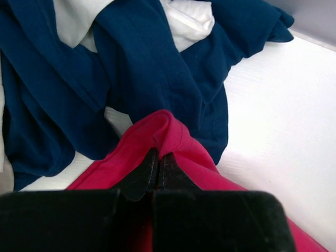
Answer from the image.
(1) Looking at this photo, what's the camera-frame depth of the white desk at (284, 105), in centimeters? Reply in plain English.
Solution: The white desk at (284, 105) sits 28.3 cm from the camera.
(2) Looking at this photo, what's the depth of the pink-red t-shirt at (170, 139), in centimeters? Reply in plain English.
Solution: The pink-red t-shirt at (170, 139) sits 14.0 cm from the camera.
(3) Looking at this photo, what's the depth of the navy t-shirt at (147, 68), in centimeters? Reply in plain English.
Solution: The navy t-shirt at (147, 68) sits 15.3 cm from the camera.
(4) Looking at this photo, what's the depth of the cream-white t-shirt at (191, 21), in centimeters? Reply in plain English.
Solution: The cream-white t-shirt at (191, 21) sits 19.6 cm from the camera.
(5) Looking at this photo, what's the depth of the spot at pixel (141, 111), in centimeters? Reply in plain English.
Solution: The spot at pixel (141, 111) sits 17.5 cm from the camera.
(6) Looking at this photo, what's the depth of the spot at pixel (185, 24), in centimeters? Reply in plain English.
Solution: The spot at pixel (185, 24) sits 19.2 cm from the camera.
